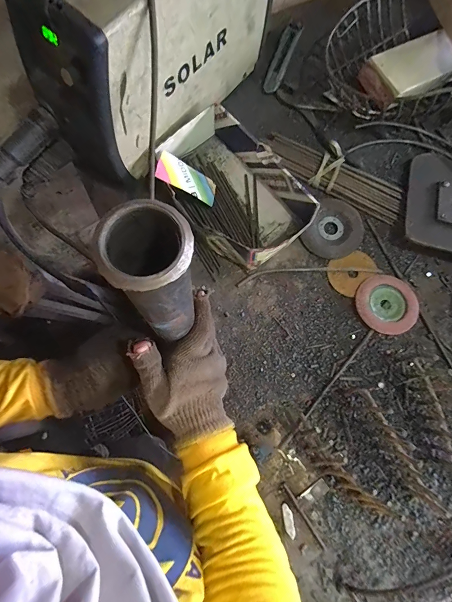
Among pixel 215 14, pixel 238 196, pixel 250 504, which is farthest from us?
pixel 238 196

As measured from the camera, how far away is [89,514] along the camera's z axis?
225 millimetres

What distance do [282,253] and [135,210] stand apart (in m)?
0.344

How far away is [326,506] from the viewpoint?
41.3cm

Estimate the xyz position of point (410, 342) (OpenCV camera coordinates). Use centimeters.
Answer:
(26.9, 6.0, 47.5)

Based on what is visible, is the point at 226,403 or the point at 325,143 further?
the point at 325,143

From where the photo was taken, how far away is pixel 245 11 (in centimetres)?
44.8

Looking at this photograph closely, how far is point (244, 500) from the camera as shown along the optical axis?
31.6 cm

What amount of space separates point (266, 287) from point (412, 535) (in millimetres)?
367

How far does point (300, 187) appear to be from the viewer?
45.8cm

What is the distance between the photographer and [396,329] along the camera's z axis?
0.470m

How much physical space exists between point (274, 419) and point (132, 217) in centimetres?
34.7

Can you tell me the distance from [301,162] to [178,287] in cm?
41.1

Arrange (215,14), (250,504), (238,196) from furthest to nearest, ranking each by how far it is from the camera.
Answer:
1. (238,196)
2. (215,14)
3. (250,504)

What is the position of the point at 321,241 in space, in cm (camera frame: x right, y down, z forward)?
(14.9, -9.3, 50.7)

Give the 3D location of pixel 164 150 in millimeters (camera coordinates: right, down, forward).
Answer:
(-90, -219, 476)

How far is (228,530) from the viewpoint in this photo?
298 millimetres

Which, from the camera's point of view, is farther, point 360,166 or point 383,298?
point 360,166

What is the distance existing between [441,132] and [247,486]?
2.081 feet

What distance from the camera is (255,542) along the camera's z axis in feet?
0.970

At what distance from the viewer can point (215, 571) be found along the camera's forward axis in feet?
0.936

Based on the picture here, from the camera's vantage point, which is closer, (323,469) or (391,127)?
(323,469)

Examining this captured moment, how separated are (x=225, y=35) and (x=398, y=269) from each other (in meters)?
0.417
